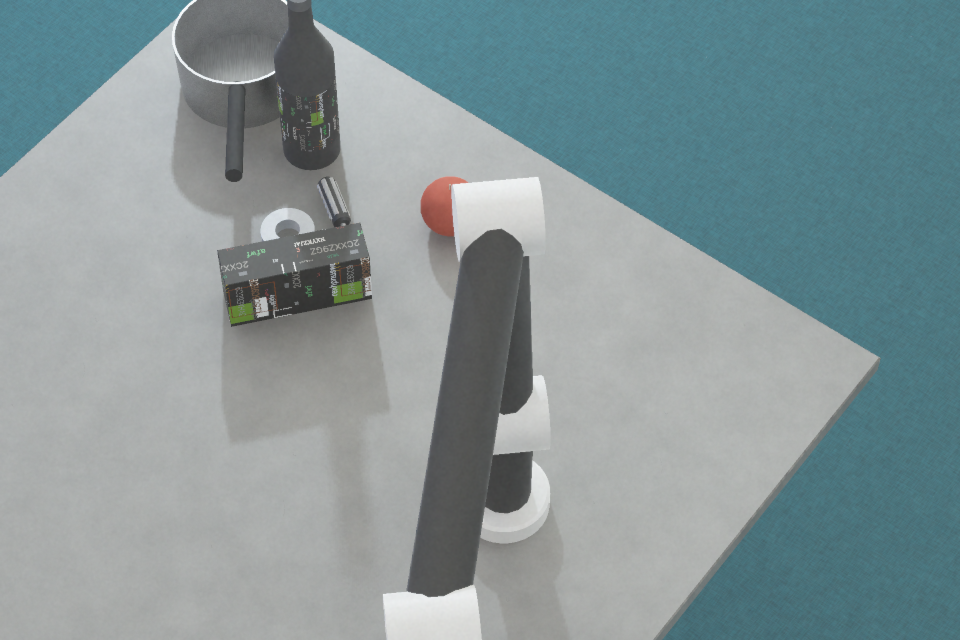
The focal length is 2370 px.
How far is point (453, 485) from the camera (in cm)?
235.5
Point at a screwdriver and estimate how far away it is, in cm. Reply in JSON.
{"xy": [333, 202], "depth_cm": 304.1}
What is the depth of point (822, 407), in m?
2.90
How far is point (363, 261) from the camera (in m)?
2.92
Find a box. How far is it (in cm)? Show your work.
Location: (295, 274)
Endpoints: (223, 288), (369, 259)
Size in the image = √((369 - 223)² + (288 - 259)²) = 149 px
Actual size ≈ 18.3 cm
Distance from the camera = focal length × actual size / size in the image = 2370 × 18.3 / 149 = 291.1 cm
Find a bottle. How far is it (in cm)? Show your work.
Location: (307, 91)
Endpoints: (277, 86), (335, 82)
Size in the image = √((335 - 277)² + (86 - 82)²) = 58 px
Actual size ≈ 7.4 cm
Distance from the camera = focal length × actual size / size in the image = 2370 × 7.4 / 58 = 302.4 cm
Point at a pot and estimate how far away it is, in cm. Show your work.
Location: (230, 66)
Endpoints: (182, 91), (276, 91)
Size in the image = 276 - 182 = 94 px
Actual size ≈ 13.0 cm
Distance from the camera = focal length × actual size / size in the image = 2370 × 13.0 / 94 = 327.8 cm
